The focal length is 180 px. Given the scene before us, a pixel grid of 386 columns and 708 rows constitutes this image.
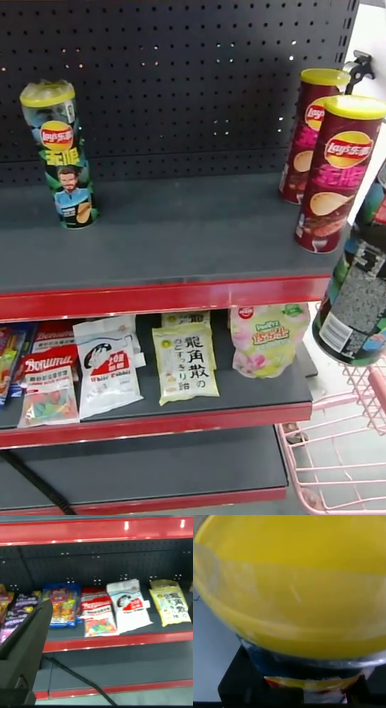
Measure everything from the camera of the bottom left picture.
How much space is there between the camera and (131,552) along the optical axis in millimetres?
716

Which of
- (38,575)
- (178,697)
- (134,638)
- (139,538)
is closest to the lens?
(139,538)

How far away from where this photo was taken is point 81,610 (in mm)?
710

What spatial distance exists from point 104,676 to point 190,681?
460mm

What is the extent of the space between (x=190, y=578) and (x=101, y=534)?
0.643 meters

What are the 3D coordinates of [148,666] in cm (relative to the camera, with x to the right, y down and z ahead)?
(28.4, 30.1, 95.8)

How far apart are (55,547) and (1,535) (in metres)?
0.355

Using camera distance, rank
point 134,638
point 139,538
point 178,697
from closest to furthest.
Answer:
point 139,538, point 134,638, point 178,697

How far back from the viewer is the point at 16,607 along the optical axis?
0.750m

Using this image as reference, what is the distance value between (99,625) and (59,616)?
0.153 metres

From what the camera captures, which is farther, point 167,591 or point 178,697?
point 178,697

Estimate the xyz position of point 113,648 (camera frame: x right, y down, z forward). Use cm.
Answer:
(9.7, 21.9, 102.8)

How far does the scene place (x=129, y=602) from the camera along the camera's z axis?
694mm

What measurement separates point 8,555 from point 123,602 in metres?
0.480

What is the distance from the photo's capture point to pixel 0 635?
2.152 ft

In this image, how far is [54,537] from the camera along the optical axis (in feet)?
1.165

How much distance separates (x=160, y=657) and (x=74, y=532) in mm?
861

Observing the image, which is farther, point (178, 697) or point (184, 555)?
point (178, 697)

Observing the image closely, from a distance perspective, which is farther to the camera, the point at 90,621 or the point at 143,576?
the point at 143,576

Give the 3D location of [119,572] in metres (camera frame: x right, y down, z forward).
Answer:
(0.102, -0.172, 0.786)

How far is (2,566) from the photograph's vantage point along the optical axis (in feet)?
2.445

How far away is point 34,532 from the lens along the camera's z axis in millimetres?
352

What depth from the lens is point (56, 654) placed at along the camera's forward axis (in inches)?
40.29
